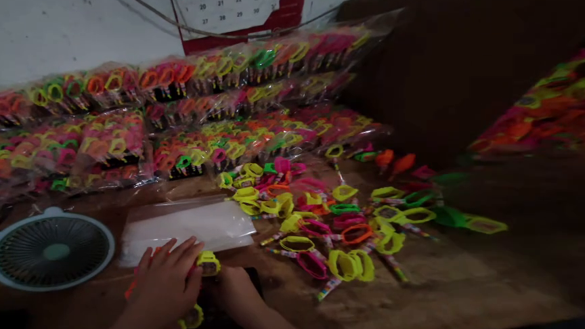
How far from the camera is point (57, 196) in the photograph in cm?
38.3

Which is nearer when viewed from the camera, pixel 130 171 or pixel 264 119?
pixel 130 171

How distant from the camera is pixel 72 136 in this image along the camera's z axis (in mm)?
360

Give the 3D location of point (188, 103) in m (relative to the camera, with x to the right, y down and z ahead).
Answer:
(-0.285, -0.240, 0.578)

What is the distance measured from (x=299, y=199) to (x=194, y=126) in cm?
43.4

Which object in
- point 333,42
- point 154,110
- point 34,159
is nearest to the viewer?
point 34,159

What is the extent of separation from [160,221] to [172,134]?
380mm

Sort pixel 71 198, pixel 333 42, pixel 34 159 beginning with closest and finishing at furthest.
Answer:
pixel 34 159
pixel 71 198
pixel 333 42

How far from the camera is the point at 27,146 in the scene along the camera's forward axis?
314 millimetres

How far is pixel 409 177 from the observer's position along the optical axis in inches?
24.60

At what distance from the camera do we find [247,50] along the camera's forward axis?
588mm

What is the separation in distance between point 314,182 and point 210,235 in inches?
10.94

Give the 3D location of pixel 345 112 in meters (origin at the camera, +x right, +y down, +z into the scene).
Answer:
(0.132, -0.190, 0.734)

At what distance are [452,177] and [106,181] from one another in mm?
832

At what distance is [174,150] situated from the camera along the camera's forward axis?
526 mm

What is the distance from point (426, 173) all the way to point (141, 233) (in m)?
0.677

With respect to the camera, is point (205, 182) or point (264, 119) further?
point (264, 119)

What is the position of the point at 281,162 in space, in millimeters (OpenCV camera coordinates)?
(-27, -8, 577)

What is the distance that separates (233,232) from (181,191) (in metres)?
0.216

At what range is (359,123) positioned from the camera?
697 millimetres

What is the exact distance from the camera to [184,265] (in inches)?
8.96

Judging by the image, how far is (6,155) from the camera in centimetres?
28.8

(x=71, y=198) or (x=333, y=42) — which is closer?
(x=71, y=198)
